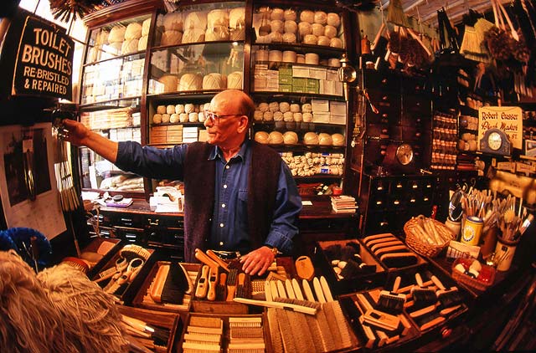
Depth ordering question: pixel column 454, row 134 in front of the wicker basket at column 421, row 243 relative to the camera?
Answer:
no
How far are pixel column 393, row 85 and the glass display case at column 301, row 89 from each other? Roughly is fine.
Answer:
approximately 3 ft
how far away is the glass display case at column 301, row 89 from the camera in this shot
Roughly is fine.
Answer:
approximately 7 ft
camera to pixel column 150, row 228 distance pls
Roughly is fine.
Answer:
approximately 7 ft
